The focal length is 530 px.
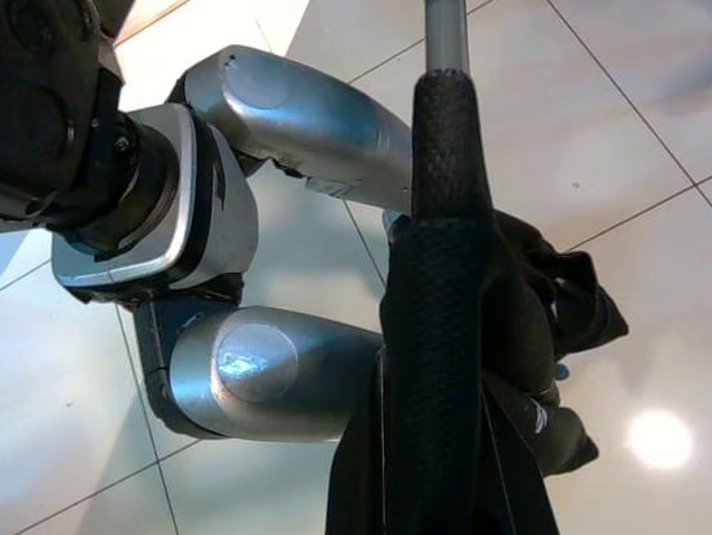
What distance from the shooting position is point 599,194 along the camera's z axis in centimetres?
86.1

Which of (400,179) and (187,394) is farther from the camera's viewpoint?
(400,179)

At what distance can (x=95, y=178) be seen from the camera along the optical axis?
0.772ft

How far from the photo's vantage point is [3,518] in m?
0.989

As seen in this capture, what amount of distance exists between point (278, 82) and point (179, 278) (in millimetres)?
164

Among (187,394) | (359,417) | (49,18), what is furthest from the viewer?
(187,394)

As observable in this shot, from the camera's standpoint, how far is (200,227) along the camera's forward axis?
0.283 metres

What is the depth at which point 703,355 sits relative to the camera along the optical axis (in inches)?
29.04

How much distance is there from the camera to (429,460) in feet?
0.213

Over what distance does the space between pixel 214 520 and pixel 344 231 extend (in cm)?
55.4

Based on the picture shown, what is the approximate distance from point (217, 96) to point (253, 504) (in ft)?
2.432

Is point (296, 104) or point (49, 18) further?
point (296, 104)

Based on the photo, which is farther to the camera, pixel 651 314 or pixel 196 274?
pixel 651 314

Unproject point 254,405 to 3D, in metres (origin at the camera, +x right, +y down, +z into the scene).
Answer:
(-0.057, 0.077, 0.294)

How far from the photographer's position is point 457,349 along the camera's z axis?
0.072 metres

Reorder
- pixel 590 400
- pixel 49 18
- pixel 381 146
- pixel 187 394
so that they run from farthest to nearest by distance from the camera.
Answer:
1. pixel 590 400
2. pixel 381 146
3. pixel 187 394
4. pixel 49 18

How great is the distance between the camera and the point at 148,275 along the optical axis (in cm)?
28.2

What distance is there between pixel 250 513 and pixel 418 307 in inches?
36.15

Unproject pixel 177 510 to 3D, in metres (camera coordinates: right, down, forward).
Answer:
(-0.313, 0.426, 0.916)

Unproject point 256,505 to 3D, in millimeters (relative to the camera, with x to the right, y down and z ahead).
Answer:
(-168, 400, 876)

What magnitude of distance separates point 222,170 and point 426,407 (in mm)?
266

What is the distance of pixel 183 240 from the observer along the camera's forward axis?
10.83 inches

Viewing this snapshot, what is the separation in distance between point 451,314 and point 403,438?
0.69 inches
